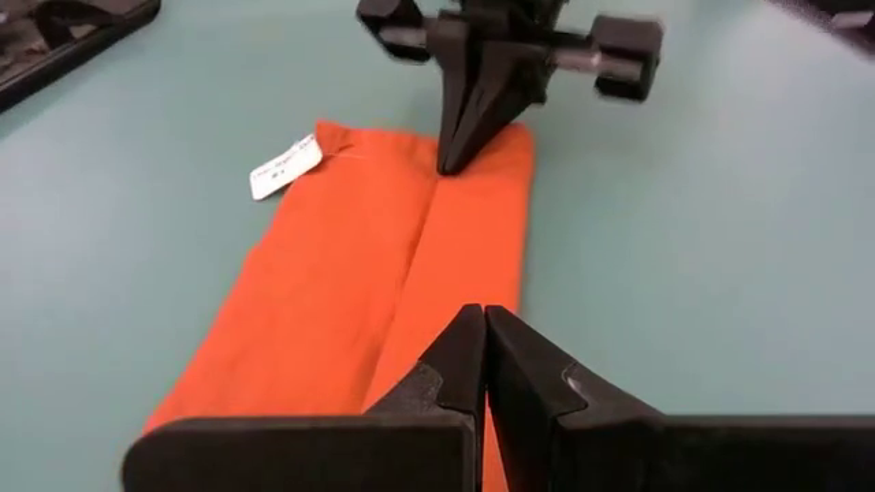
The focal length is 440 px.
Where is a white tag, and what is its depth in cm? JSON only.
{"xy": [298, 159], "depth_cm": 31.3}
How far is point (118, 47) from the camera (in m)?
0.51
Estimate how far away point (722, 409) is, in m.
0.19
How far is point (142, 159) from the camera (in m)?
0.35
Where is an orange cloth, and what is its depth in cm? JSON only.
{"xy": [390, 246], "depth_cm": 25.7}
